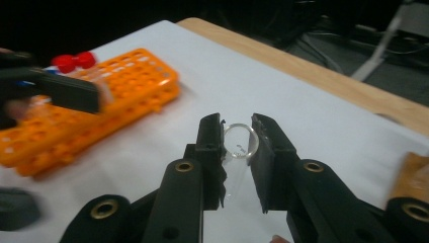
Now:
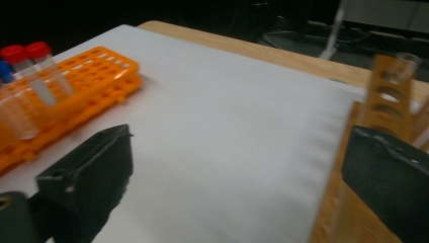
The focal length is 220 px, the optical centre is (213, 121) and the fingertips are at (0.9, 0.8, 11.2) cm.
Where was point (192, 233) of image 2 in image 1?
out of view
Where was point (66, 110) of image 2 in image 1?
[105, 118]
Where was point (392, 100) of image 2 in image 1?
out of view
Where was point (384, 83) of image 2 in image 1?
out of view
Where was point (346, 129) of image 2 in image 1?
[395, 182]
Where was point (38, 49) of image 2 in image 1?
[88, 60]
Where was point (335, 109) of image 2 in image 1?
[383, 155]
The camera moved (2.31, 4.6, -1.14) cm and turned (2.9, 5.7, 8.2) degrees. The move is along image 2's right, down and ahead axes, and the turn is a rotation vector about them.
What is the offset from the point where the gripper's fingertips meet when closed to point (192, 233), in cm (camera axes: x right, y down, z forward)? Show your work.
Same point in image 1: out of view, so can't triangulate
Depth ~ 20.8 cm
Right of the camera = (x - centre x) * depth / focal length = (192 - 213) * 20.8 / 220 = -2.0 cm
Down from the camera = (y - centre y) * depth / focal length = (233 - 121) * 20.8 / 220 = 10.6 cm
From the fingertips = (right, down, depth) - fingertips = (-2.0, 10.6, 20.8) - (0.9, 0.8, 11.2) = (-2.9, 9.8, 9.6) cm
Would closing now pinch that exact spot? no
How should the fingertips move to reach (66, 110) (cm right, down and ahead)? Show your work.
Same point in image 1: (105, 118)
Lens distortion: small
With the camera's turn undone = (105, 118) rotated by (-2.9, -5.7, -8.2) degrees = (78, 147)
Parallax in y = 147 - 110 = 37 px
Pixels from centre = 147 - 121 = 26 px
Depth = (focal length * move down - pixels from centre * move ahead) / parallax = (220 * 4.6 - 26 * (-1.14)) / 37 = (1012 - (-29.64)) / 37 = 1041.64 / 37 = 28.2 cm
Right of the camera ~ -19.1 cm
Down from the camera ~ -1.4 cm
From the fingertips = (right, down, depth) - fingertips = (-19.1, -1.4, 28.2) - (0.9, 0.8, 11.2) = (-20.0, -2.2, 17.0) cm
Would closing now pinch that exact spot? no
